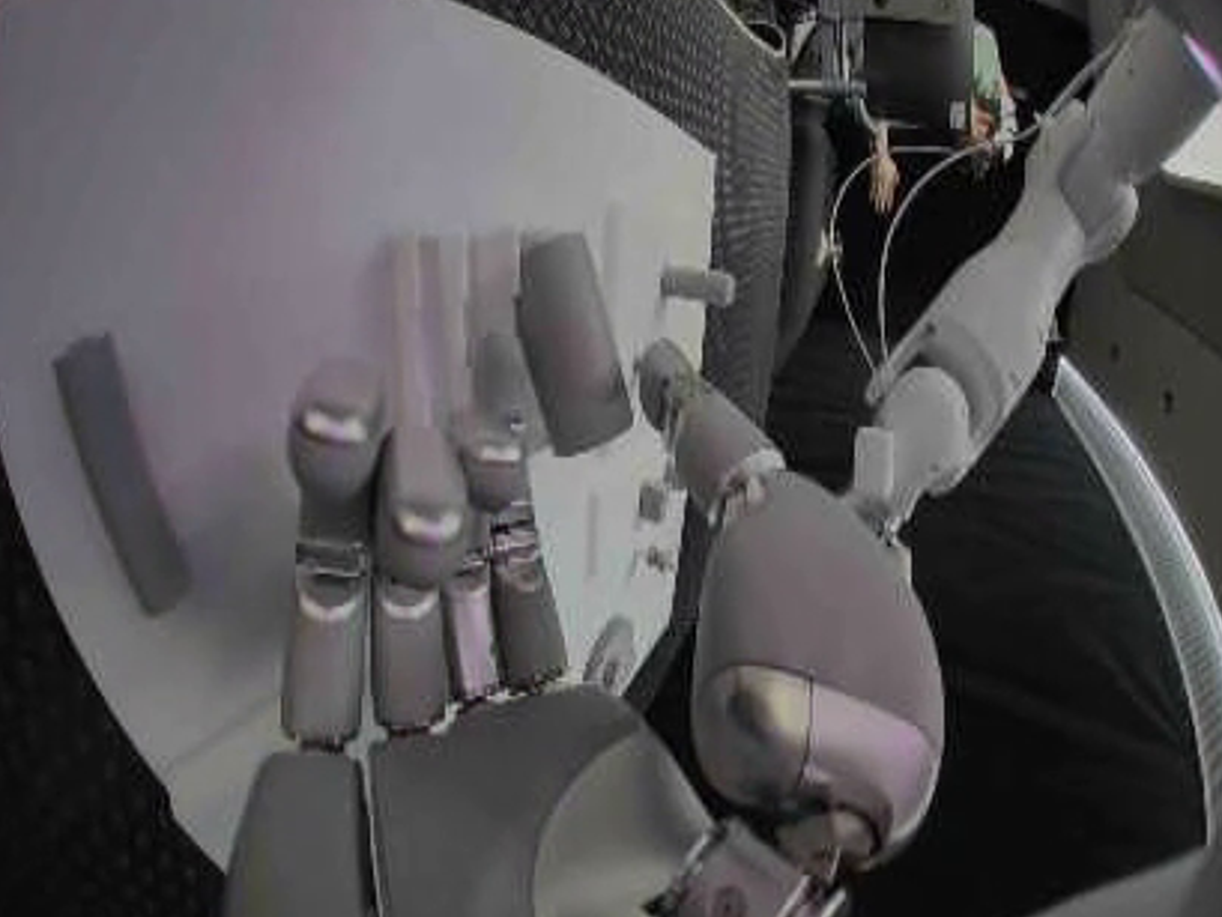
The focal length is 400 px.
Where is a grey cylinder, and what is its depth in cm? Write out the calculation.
Pixel: (566, 330)
Endpoints: (527, 353), (611, 331)
Apparent size = √((611 - 527)² + (353 - 331)²) = 87 px
Actual size ≈ 3.0 cm
Distance = focal length × actual size / apparent size = 400 × 3.0 / 87 = 13.8 cm
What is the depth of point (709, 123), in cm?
26.6
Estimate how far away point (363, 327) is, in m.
0.10
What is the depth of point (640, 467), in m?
0.27
